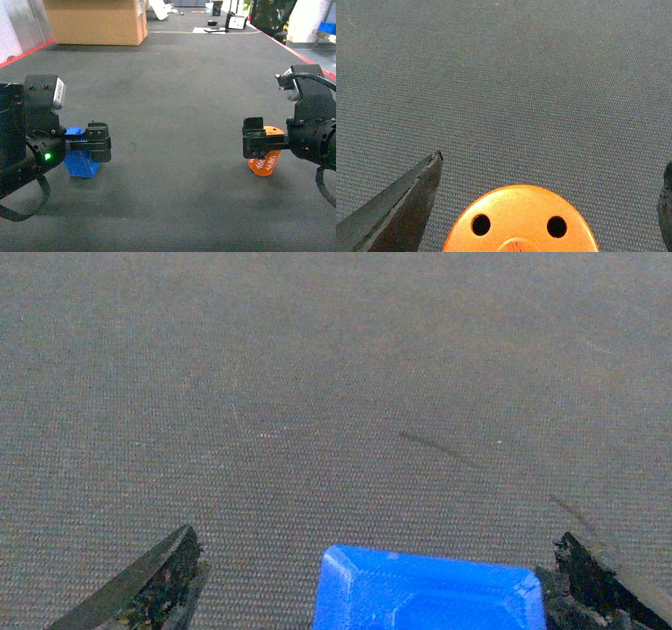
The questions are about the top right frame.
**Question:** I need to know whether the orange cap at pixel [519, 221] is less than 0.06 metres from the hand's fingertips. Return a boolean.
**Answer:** True

